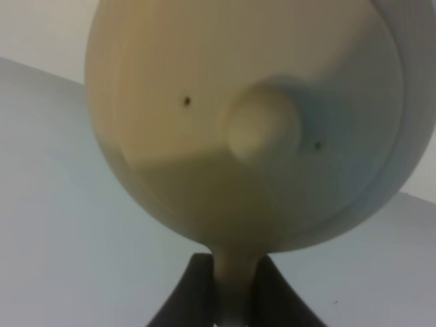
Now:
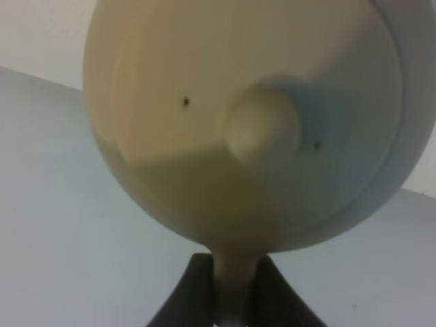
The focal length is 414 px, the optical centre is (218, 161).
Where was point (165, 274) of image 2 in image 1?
[149, 267]
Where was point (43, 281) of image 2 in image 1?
[24, 271]
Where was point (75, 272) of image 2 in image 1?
[57, 263]
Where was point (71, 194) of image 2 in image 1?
[54, 184]
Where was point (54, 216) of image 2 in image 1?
[36, 206]
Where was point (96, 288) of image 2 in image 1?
[78, 279]
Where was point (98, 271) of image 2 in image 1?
[80, 262]
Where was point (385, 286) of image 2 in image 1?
[367, 283]
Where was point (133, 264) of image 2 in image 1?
[117, 256]
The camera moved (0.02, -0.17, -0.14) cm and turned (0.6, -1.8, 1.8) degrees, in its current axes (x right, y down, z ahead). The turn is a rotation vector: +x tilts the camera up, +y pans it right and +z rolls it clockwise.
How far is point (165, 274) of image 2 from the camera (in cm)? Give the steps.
Match in image 1: (149, 267)
Lens distortion: small
With the camera's turn undone = (149, 267) rotated by (-0.6, 1.8, -1.8) degrees = (166, 273)
Parallax in x = 166 - 165 = 1 px, too small to triangulate
Estimated depth ≈ 39.8 cm
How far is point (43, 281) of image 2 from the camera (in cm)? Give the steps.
Match in image 1: (24, 271)
Lens distortion: small
With the camera's turn undone = (24, 271) rotated by (-0.6, 1.8, -1.8) degrees = (43, 280)
Parallax in y = 280 - 281 = -1 px, too small to triangulate
Estimated depth ≈ 40.3 cm
